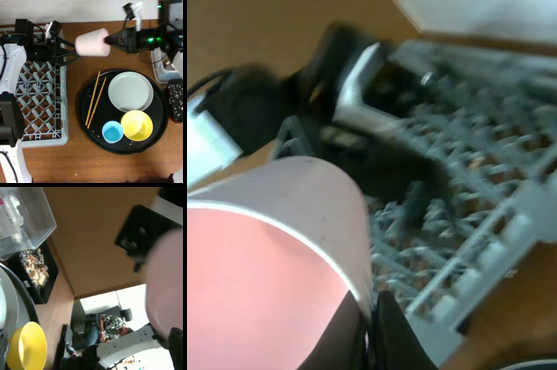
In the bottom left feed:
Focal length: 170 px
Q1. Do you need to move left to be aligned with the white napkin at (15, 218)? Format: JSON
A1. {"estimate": true}

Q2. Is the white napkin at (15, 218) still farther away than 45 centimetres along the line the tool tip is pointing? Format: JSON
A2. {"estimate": false}

